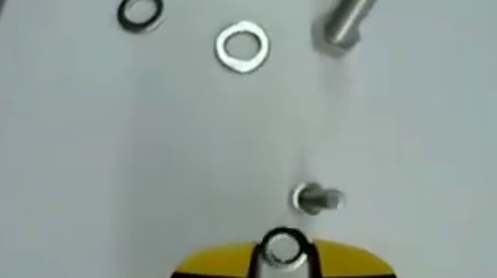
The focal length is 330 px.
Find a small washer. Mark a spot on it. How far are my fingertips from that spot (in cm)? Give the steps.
Where the fingertips would meet: at (282, 249), depth ≈ 12.5 cm
Small washer: at (239, 66), depth ≈ 20.5 cm
Ahead = object depth − fingertip depth = 20.5 − 12.5 = 8.0 cm
Right of the fingertips ≈ -2.4 cm
Down from the fingertips ≈ -8.1 cm
Total distance = √(ahead² + right² + down²) = √(8.0² + (-2.4)² + (-8.1)²) = 11.6 cm
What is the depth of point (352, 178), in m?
0.194
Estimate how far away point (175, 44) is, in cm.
20.6
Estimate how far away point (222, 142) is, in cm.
19.2
